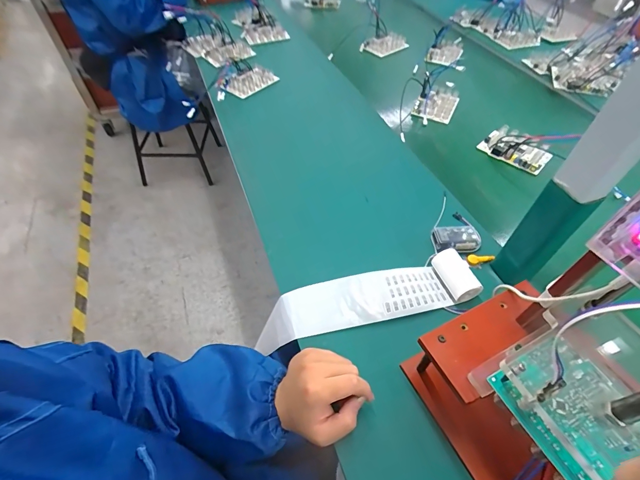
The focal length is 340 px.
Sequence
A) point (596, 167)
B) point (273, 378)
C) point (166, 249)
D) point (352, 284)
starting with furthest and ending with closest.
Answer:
point (166, 249) > point (352, 284) > point (273, 378) > point (596, 167)

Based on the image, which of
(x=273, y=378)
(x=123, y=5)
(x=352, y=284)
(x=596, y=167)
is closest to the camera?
(x=596, y=167)

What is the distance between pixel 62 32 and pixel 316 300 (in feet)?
6.01

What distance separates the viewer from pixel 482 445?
351 millimetres

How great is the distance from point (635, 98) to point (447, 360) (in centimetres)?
27.9

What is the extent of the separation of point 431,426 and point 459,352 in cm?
11.4

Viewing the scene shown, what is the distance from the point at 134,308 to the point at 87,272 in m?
0.27

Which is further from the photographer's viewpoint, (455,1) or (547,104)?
(455,1)

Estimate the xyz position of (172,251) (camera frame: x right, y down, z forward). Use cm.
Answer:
(-62.1, 4.7, 143.2)

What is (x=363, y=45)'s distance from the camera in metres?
0.99

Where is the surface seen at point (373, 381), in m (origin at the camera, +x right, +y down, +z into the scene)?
(0.066, 0.175, 0.417)

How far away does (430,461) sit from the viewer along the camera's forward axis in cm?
36.7

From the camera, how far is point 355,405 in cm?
35.5

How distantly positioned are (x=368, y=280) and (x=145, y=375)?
0.29 meters

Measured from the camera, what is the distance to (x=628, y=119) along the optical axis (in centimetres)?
29.6

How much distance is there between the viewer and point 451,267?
0.49 metres

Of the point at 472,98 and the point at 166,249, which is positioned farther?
the point at 166,249

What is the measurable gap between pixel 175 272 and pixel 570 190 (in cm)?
131.4

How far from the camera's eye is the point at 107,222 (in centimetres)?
156.4

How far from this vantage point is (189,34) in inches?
38.69

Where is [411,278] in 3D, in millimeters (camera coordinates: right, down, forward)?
(127, 53, 471)

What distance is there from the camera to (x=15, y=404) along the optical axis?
0.724 ft

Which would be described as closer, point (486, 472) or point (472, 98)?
point (486, 472)
